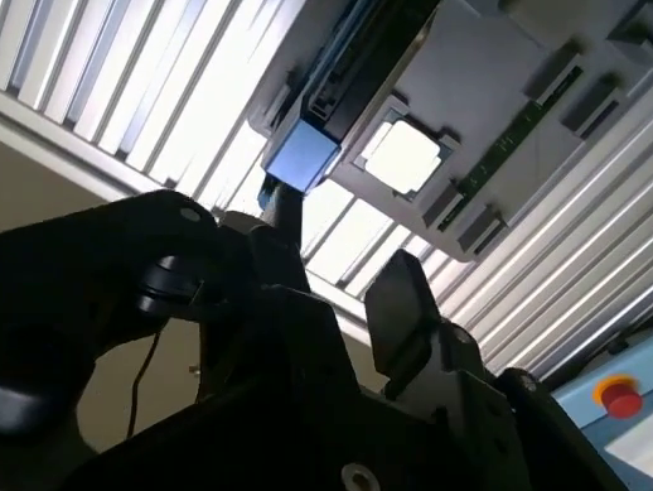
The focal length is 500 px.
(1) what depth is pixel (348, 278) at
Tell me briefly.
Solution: I'd say 41.6 centimeters.
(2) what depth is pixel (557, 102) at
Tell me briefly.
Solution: I'd say 31.5 centimeters.
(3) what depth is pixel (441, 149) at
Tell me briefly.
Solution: I'd say 34.6 centimeters.
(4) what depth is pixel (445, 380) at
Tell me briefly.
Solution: I'd say 10.1 centimeters.
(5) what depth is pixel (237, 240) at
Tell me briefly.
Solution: I'd say 11.2 centimeters.
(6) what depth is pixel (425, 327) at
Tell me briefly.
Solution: I'd say 12.5 centimeters.
